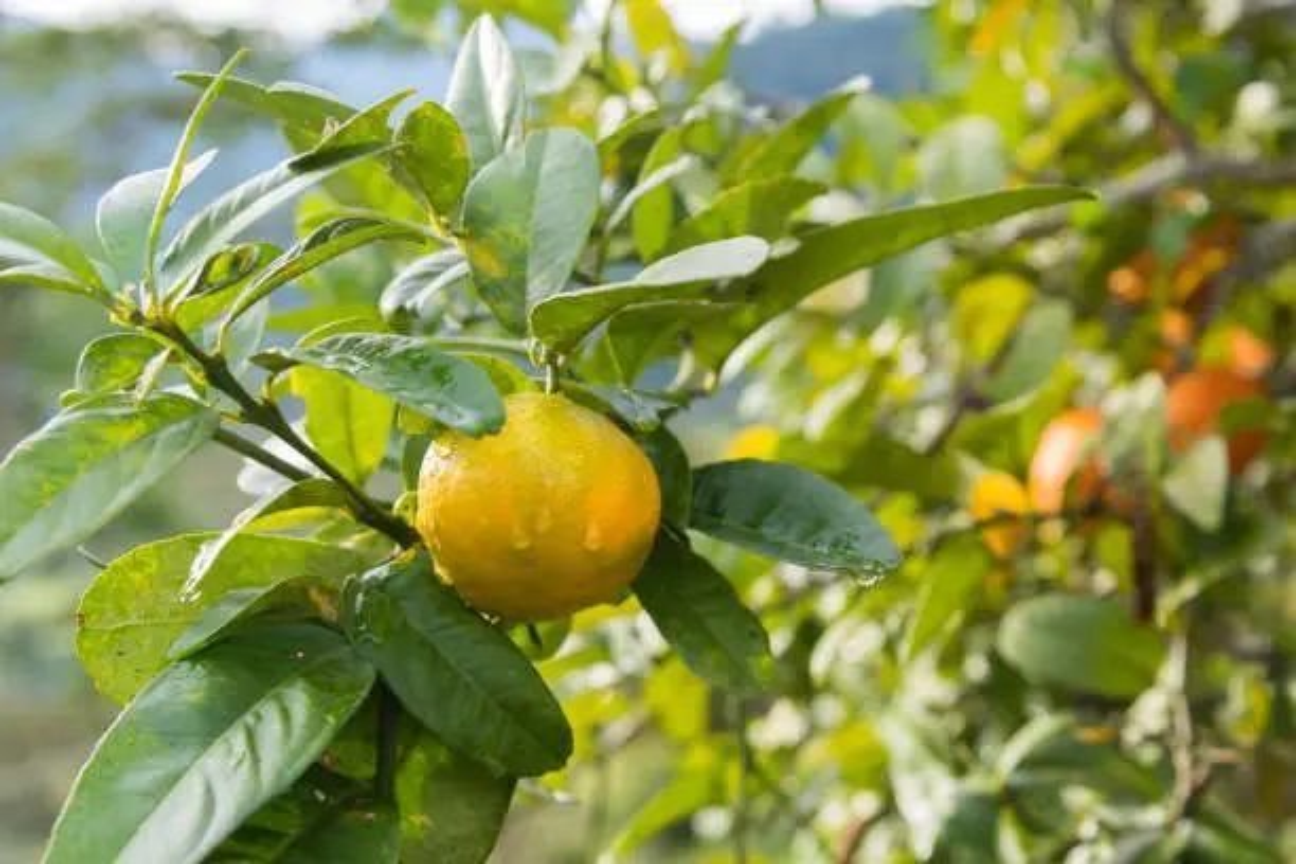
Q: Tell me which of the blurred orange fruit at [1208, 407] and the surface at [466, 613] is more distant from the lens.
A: the blurred orange fruit at [1208, 407]
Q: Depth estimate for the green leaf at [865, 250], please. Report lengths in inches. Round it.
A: 26 inches
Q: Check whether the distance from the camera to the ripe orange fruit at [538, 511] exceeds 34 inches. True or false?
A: false
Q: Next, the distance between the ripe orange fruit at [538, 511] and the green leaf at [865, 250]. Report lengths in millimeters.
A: 145 millimeters
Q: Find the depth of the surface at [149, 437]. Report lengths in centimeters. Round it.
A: 54 centimeters
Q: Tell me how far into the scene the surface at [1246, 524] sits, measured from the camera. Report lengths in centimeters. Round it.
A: 94 centimeters
